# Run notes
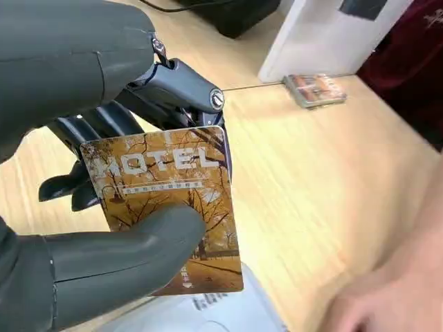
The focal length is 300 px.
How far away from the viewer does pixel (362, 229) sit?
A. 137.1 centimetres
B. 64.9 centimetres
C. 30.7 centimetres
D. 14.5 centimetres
C
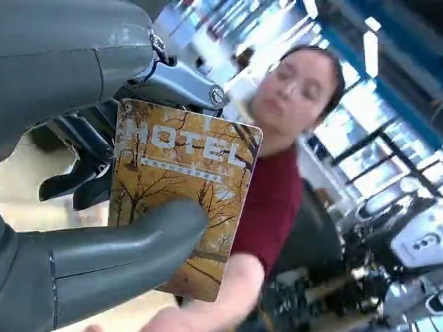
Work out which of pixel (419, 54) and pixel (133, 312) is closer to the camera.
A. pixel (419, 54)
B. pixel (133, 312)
B
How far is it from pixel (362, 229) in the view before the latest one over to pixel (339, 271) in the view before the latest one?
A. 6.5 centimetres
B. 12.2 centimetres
A
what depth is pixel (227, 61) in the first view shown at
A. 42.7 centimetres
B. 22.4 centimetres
A
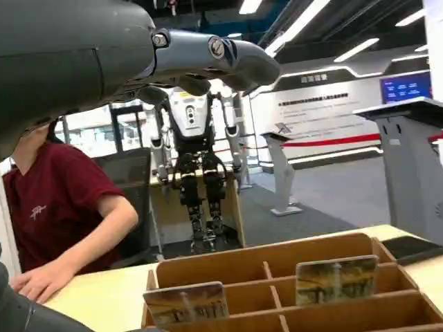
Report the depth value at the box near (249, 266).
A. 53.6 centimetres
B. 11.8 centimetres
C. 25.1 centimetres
C
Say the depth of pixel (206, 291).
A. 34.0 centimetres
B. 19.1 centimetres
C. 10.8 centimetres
B
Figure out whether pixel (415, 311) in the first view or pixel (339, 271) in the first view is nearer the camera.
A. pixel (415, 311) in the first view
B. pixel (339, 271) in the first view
A
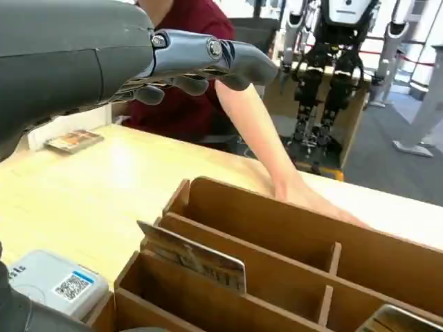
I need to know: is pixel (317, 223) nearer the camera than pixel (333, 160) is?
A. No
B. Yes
B
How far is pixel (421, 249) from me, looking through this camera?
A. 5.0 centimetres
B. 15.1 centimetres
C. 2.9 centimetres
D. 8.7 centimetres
B
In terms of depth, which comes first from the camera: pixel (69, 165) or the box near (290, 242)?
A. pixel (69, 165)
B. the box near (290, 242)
B
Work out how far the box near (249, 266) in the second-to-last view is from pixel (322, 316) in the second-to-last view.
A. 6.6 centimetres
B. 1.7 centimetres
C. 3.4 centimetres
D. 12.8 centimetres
A
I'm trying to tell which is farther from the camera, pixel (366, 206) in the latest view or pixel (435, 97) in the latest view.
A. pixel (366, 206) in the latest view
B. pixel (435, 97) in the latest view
B
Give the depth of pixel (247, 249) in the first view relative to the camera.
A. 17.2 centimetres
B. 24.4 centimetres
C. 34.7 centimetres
B
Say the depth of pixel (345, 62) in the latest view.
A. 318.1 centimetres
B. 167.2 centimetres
B
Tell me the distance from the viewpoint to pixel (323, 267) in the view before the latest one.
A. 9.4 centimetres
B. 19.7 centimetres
B
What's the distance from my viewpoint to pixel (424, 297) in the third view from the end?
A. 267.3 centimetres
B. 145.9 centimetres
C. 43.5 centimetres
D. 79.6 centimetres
B
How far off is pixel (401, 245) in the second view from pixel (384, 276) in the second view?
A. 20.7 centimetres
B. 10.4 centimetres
A
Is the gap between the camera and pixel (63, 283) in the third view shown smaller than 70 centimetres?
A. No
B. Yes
B
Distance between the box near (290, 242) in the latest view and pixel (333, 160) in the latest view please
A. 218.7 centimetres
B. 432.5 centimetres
A
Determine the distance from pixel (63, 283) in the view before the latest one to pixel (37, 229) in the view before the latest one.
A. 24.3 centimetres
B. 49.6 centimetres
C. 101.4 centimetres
A
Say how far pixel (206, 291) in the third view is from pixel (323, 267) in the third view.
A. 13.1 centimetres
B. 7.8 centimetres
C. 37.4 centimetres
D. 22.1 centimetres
B
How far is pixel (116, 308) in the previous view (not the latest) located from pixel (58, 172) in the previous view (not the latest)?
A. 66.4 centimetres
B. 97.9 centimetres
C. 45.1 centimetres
C
